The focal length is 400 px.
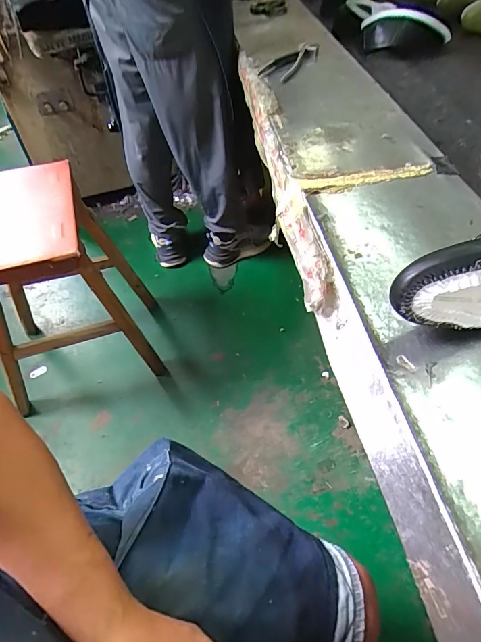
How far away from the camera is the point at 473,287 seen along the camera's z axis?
1.094 feet

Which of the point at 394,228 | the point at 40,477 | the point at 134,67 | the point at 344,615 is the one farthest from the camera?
the point at 134,67

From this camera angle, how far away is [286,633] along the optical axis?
37.3 centimetres

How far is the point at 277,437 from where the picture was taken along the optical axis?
104.1 cm

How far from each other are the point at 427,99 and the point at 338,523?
93.9 cm

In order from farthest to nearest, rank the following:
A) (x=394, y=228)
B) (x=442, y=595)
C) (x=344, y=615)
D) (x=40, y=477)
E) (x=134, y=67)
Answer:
1. (x=134, y=67)
2. (x=394, y=228)
3. (x=344, y=615)
4. (x=40, y=477)
5. (x=442, y=595)

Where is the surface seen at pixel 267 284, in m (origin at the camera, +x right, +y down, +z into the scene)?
(0.096, -0.127, 1.404)

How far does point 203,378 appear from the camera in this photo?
118.7 cm

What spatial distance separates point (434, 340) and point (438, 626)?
0.225 meters

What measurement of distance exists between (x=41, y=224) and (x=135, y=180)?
608 mm

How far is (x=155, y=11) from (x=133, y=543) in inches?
41.35

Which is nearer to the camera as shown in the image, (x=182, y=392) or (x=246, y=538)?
(x=246, y=538)

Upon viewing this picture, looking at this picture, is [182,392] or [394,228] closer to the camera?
[394,228]

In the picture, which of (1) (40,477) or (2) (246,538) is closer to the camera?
(1) (40,477)

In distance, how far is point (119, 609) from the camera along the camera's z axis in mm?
295

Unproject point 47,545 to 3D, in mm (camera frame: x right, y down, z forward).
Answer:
(-140, 163, 288)

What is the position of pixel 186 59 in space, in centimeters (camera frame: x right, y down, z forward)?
(-13.1, -63.9, 97.3)

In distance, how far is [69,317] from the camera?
4.338 feet

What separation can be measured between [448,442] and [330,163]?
18.27 inches

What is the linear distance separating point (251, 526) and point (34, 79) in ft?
5.173

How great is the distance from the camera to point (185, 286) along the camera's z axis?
4.819 ft

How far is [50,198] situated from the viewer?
875 mm

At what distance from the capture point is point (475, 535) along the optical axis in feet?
0.893
